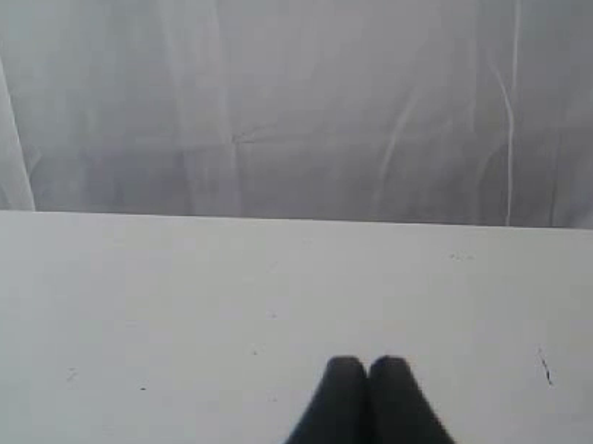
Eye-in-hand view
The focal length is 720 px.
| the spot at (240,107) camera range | 814 millimetres |
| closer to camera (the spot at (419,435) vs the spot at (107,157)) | the spot at (419,435) |
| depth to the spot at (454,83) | 758 millimetres |
